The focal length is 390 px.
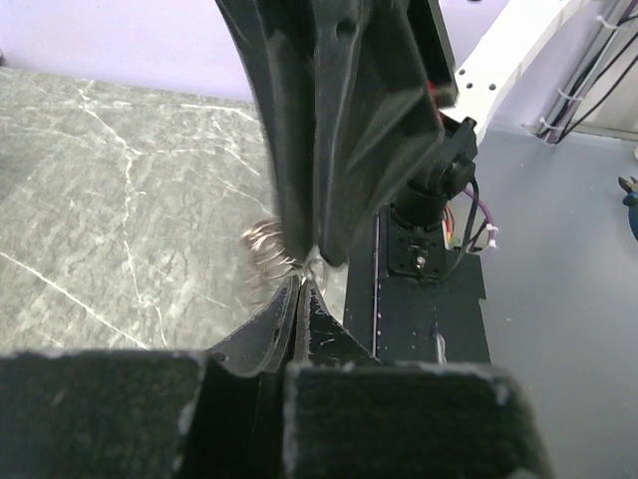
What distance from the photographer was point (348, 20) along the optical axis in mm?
126

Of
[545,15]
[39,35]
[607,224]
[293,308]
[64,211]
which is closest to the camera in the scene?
[293,308]

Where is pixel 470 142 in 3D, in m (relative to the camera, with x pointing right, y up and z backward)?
(0.153, 0.100, -0.391)

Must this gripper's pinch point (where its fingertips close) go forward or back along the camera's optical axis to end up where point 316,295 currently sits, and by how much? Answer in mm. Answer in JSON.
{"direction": "back", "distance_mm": 25}

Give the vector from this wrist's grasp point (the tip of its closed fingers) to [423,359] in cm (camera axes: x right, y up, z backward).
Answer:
(11.0, -9.9, -23.6)

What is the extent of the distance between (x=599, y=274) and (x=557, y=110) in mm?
314

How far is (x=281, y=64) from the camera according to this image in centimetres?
14.2

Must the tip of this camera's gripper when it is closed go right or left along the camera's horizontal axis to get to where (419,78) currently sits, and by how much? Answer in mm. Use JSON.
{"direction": "right", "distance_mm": 46}

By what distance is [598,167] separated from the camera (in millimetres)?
635

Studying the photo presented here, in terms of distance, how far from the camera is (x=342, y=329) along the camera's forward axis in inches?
3.82

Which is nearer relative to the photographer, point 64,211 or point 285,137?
point 285,137

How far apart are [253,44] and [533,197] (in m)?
0.54

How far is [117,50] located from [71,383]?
2.678 feet

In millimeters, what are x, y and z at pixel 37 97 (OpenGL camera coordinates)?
(-461, 238, -634)

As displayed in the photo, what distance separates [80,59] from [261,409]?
86.3 centimetres

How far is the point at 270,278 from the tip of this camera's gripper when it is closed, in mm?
292

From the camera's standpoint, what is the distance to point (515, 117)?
0.70 metres

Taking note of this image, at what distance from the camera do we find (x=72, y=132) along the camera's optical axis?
0.58 metres

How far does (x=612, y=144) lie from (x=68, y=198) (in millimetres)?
873

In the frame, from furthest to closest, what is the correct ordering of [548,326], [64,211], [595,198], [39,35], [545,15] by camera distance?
[39,35], [595,198], [64,211], [548,326], [545,15]

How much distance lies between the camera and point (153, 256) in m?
0.44

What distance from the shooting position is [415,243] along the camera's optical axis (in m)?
0.47

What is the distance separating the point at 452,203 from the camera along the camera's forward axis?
0.55 m

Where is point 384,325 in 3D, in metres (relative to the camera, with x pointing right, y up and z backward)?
(0.070, -0.088, -0.408)

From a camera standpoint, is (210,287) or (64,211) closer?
(210,287)

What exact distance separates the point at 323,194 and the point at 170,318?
31.3cm

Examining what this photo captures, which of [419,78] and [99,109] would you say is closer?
[419,78]
